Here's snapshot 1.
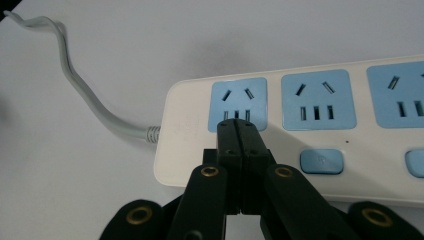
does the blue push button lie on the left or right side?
right
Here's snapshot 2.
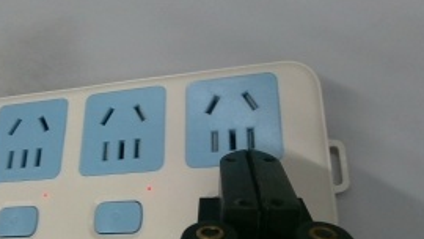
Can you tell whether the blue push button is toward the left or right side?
left
